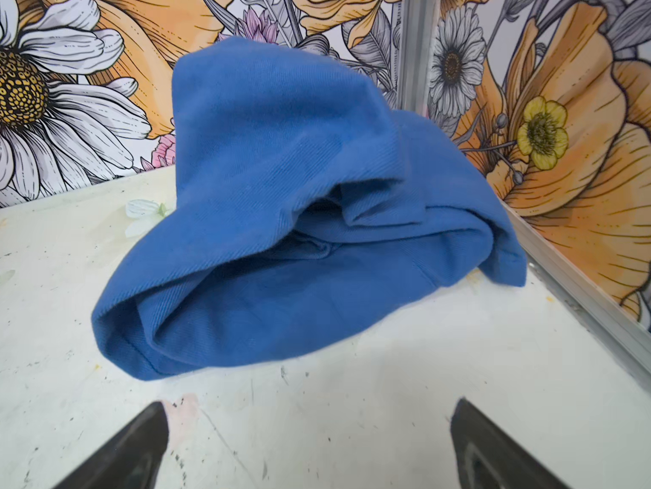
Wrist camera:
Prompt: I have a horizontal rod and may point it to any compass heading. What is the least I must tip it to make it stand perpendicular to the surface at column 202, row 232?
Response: 75 deg

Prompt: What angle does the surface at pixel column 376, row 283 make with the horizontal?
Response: 44 deg

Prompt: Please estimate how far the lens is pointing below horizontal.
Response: 44 deg

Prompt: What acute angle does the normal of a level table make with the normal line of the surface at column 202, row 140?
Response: 65 deg

